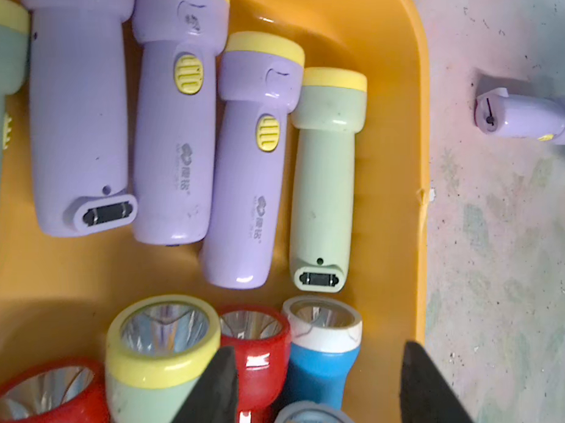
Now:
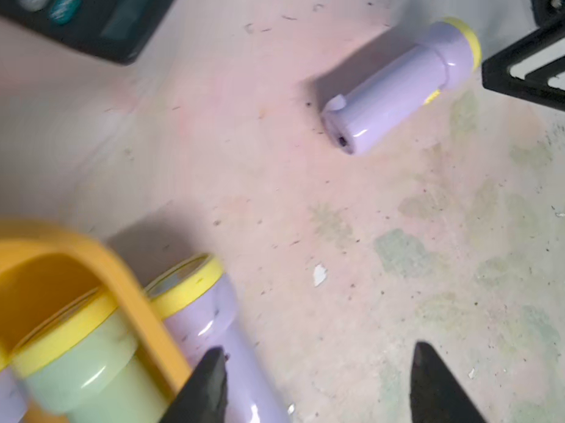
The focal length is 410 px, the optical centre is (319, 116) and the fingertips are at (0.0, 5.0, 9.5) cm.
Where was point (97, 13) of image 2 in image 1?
out of view
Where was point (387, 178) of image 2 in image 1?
[489, 171]
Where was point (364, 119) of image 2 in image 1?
[514, 114]
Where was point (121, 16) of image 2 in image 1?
out of view
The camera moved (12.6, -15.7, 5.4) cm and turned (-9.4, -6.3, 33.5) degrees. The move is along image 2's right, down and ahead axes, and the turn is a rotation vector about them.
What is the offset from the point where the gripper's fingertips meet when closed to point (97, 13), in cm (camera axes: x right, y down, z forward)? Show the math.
In image 1: out of view, so can't triangulate
Depth by eye ≈ 21.5 cm
Right of the camera ≈ -11.6 cm
Down from the camera ≈ -5.1 cm
From the fingertips = (right, down, depth) − fingertips = (-11.6, -5.1, 21.5) − (0.0, 5.0, 9.5) = (-11.6, -10.1, 12.0) cm
Between the fingers? no
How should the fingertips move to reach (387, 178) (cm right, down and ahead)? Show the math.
In image 1: (489, 171)
Lens distortion: small
Without the rotation = (489, 171) rotated by (9.4, 6.3, -33.5) degrees = (527, -15)
Shift in y = -15 − 178 = -193 px
Pixels from centre = -15 − 116 = -131 px
Depth = (focal length × move down − pixels from centre × move ahead) / shift = (410 × (-15.7) − (-131) × 5.4) / (-193) = (-6437 − (-707.4)) / (-193) = -5729.6 / (-193) = 29.7 cm
Right of the camera ≈ 4.9 cm
Down from the camera ≈ 4.2 cm
From the fingertips = (right, down, depth) − fingertips = (4.9, 4.2, 29.7) − (0.0, 5.0, 9.5) = (4.9, -0.8, 20.2) cm
Between the fingers? no
